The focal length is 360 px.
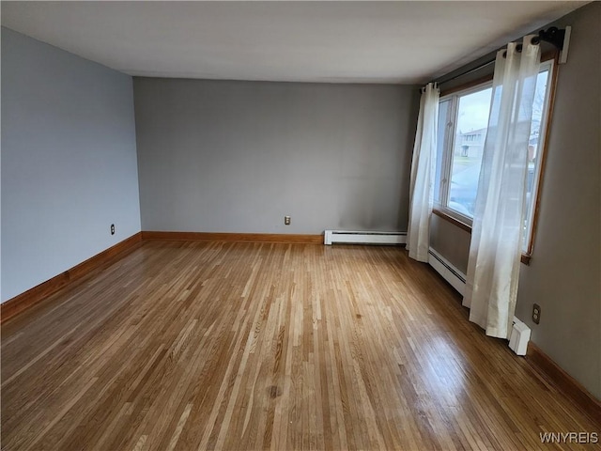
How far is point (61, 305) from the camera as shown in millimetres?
3121

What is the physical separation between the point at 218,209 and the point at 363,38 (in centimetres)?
319

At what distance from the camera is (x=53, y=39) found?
120 inches

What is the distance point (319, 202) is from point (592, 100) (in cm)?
347

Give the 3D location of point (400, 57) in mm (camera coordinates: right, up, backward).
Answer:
(920, 1542, -3344)

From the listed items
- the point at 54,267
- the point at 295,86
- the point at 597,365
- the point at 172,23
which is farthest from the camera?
the point at 295,86

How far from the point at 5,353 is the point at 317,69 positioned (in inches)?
145

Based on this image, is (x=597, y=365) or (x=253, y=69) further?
(x=253, y=69)

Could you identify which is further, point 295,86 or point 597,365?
point 295,86

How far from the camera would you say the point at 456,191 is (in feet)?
13.3

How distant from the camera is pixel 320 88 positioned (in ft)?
16.0

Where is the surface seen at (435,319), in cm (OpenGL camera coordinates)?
(111, -78, -301)

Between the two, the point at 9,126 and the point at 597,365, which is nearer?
the point at 597,365

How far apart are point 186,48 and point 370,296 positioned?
2796 millimetres

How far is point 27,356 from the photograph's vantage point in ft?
7.78

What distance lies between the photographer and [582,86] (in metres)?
2.07

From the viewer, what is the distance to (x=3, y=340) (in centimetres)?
255

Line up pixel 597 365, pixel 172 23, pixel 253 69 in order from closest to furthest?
pixel 597 365 → pixel 172 23 → pixel 253 69

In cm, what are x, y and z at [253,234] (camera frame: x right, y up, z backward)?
(-69, -13, -527)

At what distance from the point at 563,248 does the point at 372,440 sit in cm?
159

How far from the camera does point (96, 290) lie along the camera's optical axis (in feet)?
11.3

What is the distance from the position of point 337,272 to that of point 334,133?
200 cm

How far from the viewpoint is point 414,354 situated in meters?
2.49
